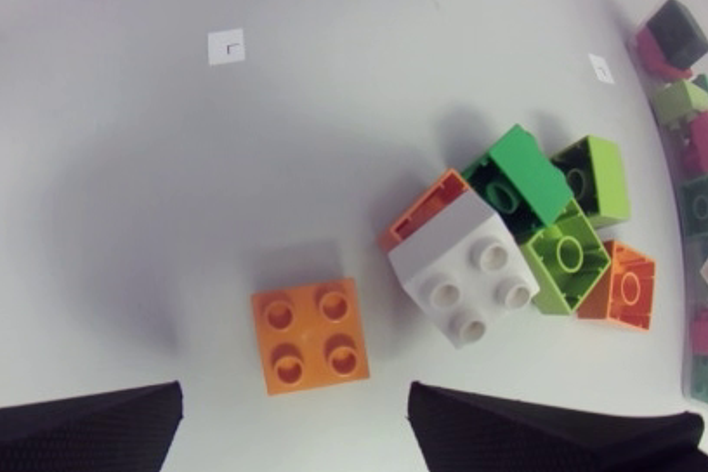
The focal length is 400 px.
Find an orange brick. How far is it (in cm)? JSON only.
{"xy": [308, 337], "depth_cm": 11.6}
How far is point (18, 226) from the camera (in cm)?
13.5
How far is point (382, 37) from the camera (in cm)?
14.1
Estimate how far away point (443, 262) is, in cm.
9.5
